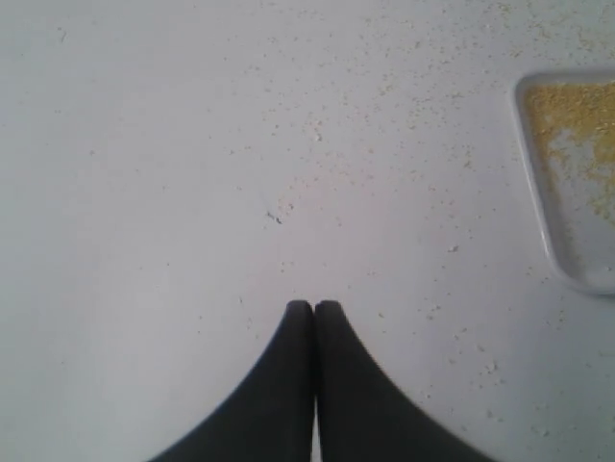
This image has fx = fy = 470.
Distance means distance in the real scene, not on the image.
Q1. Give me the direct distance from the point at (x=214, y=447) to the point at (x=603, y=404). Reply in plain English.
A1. The 3D distance between the point at (x=214, y=447) and the point at (x=603, y=404) comes to 0.360 metres.

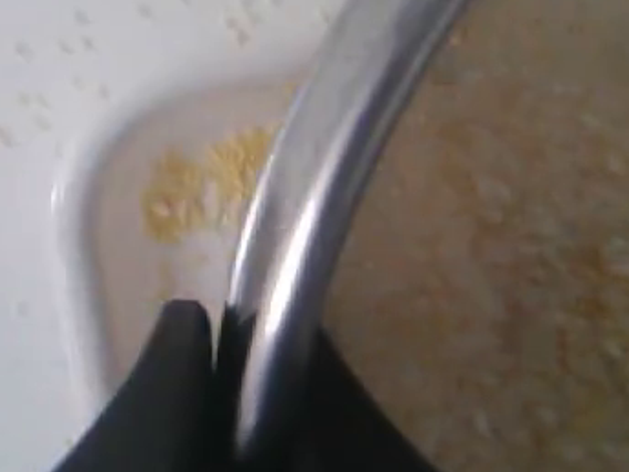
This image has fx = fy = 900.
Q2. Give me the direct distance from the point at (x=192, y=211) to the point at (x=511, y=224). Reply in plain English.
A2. The 3D distance between the point at (x=192, y=211) and the point at (x=511, y=224) comes to 0.066 metres.

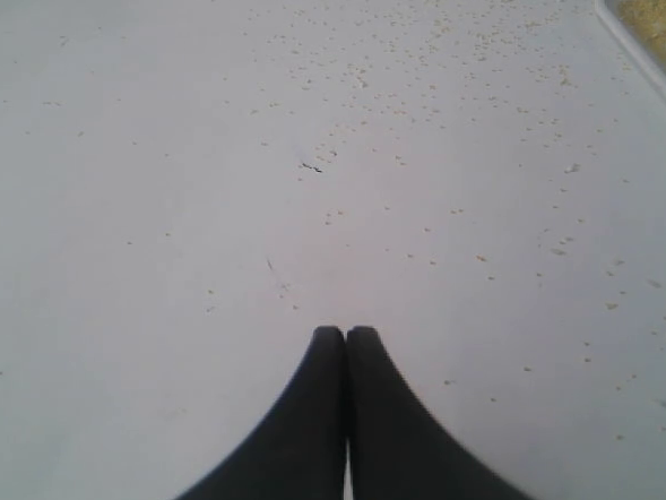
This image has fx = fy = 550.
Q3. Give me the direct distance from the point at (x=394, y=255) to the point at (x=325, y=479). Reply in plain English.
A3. The 3D distance between the point at (x=394, y=255) and the point at (x=325, y=479) comes to 0.210 metres.

